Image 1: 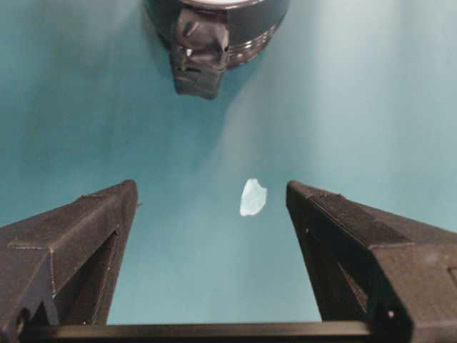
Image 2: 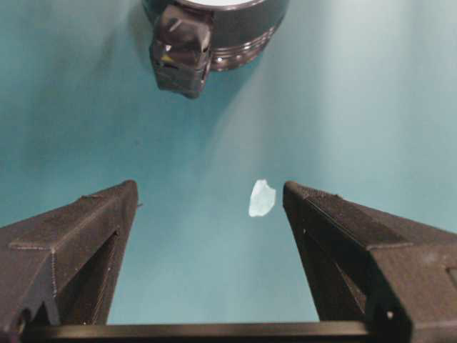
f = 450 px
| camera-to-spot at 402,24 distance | 0.243 m |
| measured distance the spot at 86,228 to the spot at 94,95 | 0.133 m |
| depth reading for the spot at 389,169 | 0.229 m |
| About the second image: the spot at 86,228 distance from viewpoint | 0.112 m |
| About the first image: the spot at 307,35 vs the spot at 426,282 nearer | the spot at 426,282 |
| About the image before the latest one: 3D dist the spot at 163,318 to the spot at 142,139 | 0.088 m |
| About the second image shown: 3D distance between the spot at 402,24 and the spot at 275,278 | 0.151 m |
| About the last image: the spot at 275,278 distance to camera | 0.217 m |
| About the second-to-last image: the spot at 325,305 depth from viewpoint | 0.131 m |
